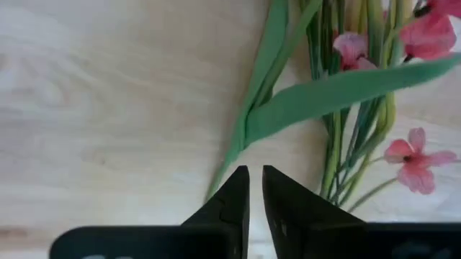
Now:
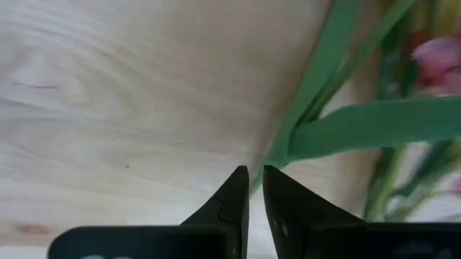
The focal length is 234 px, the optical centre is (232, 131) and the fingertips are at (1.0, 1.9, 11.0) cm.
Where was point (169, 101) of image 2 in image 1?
[139, 99]
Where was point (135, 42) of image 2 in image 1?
[103, 47]
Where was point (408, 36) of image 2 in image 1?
[330, 31]
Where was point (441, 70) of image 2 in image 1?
[355, 58]
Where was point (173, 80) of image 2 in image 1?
[140, 79]
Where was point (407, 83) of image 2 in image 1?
[332, 70]
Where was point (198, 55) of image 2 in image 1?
[161, 56]
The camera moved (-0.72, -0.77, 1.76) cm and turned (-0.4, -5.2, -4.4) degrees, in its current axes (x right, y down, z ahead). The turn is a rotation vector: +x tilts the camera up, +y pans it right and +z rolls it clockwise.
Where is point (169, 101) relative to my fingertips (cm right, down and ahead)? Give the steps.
In image 1: (139, 99)
Lens distortion: small
Corrected for the turn = (139, 99) rotated by (0.4, 5.2, 4.4) degrees = (165, 92)
Parallax in y = 92 - 101 = -9 px, too small to triangulate
Depth by eye ≈ 10.7 cm
Right of the camera = (x - centre x) × depth / focal length = (169 - 232) × 10.7 / 234 = -2.9 cm
Down from the camera = (y - centre y) × depth / focal length = (101 - 131) × 10.7 / 234 = -1.4 cm
From the fingertips = (right, down, depth) - fingertips = (-2.9, -1.4, 10.7) - (1.0, 1.9, 11.0) = (-3.9, -3.3, -0.3) cm
Would the fingertips close on that exact spot? no
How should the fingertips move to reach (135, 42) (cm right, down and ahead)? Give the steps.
In image 1: (103, 47)
Lens distortion: small
Corrected for the turn = (103, 47) rotated by (0.4, 5.2, 4.4) degrees = (136, 40)
Parallax in y = 40 - 42 = -2 px, too small to triangulate
Depth by eye ≈ 9.2 cm
Right of the camera = (x - centre x) × depth / focal length = (135 - 232) × 9.2 / 234 = -3.8 cm
Down from the camera = (y - centre y) × depth / focal length = (42 - 131) × 9.2 / 234 = -3.5 cm
From the fingertips = (right, down, depth) - fingertips = (-3.8, -3.5, 9.2) - (1.0, 1.9, 11.0) = (-4.8, -5.4, -1.8) cm
Would the fingertips close on that exact spot? no
